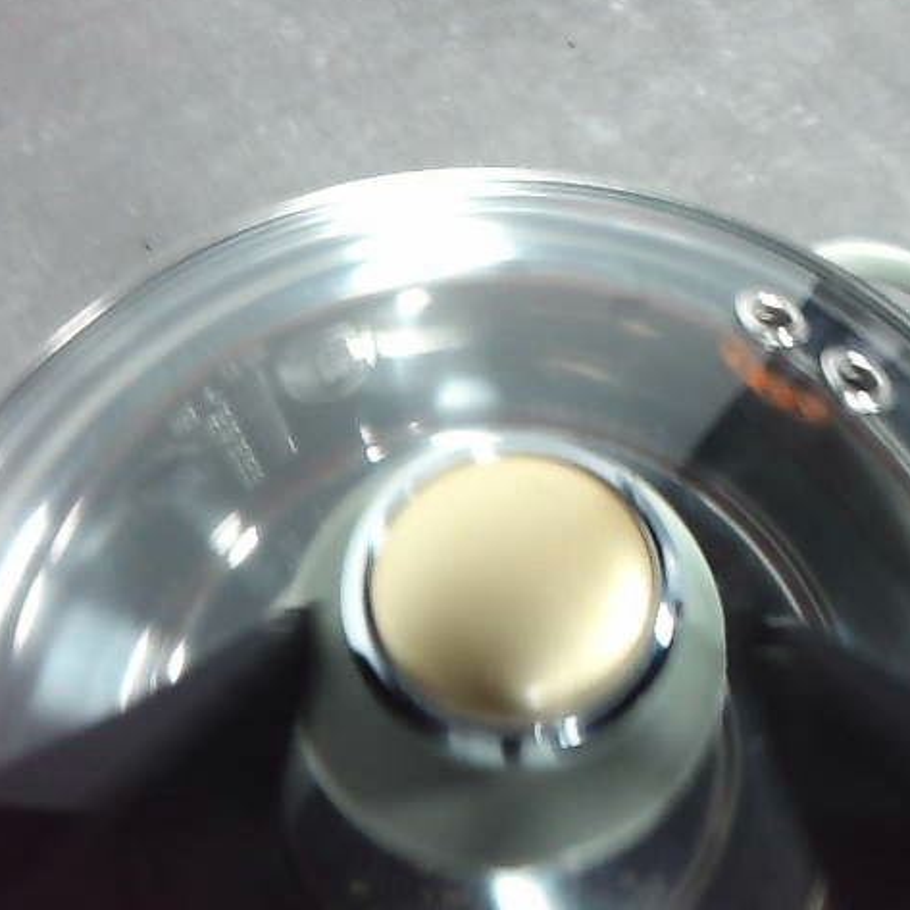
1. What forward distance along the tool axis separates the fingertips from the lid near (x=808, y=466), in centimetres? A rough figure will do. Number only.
9
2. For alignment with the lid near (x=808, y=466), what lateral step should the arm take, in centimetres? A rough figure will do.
right by 7
